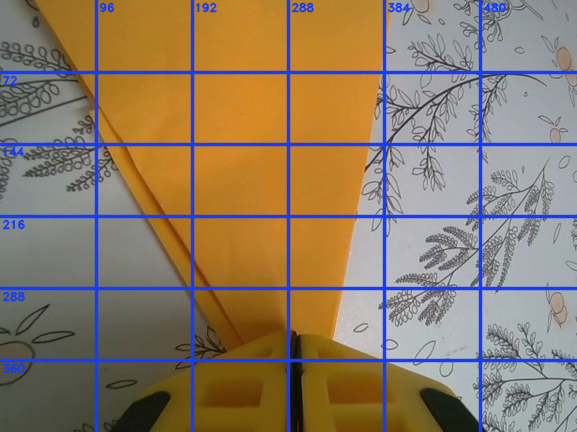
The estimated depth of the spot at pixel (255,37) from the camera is 99 millimeters.
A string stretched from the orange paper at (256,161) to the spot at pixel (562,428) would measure 161 millimeters.
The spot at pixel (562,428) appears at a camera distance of 145 millimeters.
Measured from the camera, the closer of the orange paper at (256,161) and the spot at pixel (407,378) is the spot at pixel (407,378).
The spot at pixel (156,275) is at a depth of 83 millimeters.
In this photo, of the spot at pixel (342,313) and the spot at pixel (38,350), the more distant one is the spot at pixel (342,313).
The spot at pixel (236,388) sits 71 millimeters from the camera.
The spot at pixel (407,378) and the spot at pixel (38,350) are 72 millimeters apart.
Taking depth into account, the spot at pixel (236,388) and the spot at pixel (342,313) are 42 millimeters apart.
